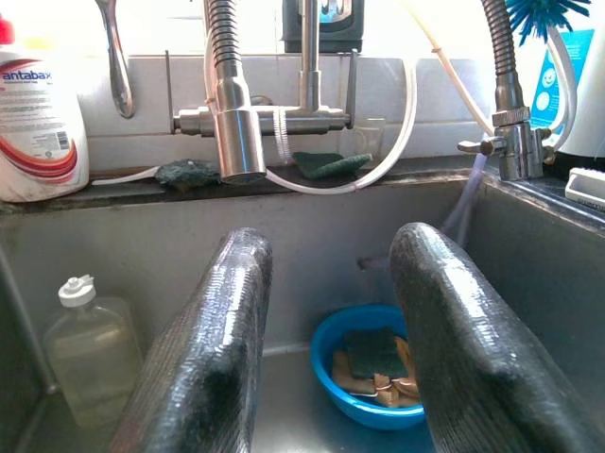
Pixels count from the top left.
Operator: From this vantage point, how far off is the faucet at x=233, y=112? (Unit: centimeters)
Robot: Approximately 18.4 centimeters.
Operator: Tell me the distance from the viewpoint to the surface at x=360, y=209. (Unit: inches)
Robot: Approximately 17.0 inches.
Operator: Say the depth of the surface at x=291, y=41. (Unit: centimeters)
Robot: Approximately 40.6 centimeters.
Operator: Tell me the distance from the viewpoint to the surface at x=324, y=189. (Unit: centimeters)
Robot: Approximately 39.0 centimeters.
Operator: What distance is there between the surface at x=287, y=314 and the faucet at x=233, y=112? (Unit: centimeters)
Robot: Approximately 32.2 centimeters.
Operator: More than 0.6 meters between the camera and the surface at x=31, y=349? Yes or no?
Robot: No.
